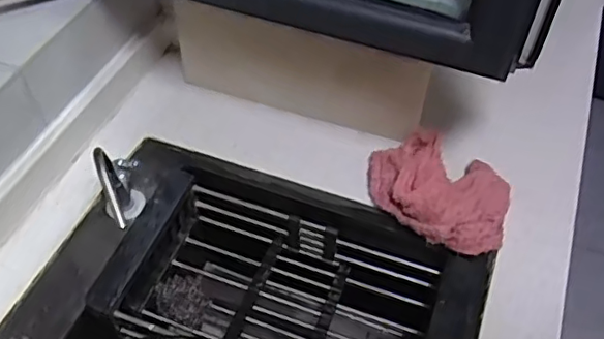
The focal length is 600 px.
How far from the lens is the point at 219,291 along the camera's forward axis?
705 mm

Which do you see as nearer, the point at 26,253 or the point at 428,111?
the point at 26,253

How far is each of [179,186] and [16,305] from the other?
0.21 meters

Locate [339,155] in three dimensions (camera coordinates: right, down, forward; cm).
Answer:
(4.7, -1.8, 76.0)

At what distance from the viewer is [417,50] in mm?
574

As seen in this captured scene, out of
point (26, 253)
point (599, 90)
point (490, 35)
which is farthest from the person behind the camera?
point (599, 90)

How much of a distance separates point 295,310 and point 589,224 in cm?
105.9

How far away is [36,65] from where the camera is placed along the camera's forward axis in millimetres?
672

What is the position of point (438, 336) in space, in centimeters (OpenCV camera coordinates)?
(13.1, 16.0, 58.0)

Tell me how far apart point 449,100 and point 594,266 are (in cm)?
88.6

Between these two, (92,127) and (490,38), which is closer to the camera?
(490,38)

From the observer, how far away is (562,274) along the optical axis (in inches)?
24.86

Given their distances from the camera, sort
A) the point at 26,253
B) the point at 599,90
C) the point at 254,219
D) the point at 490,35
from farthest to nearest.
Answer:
the point at 599,90, the point at 254,219, the point at 26,253, the point at 490,35

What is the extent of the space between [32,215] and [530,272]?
55.0 centimetres

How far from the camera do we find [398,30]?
0.57 metres

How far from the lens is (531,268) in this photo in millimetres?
639

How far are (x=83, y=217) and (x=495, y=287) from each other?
46.3cm

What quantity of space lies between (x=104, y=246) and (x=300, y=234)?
22.8 centimetres

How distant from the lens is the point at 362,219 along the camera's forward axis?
69.0 centimetres

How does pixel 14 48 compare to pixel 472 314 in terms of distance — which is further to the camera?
pixel 14 48

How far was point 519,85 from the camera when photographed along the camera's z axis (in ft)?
2.44

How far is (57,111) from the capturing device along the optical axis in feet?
2.34

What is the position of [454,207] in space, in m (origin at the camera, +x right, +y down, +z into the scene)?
(0.161, 0.040, 0.639)
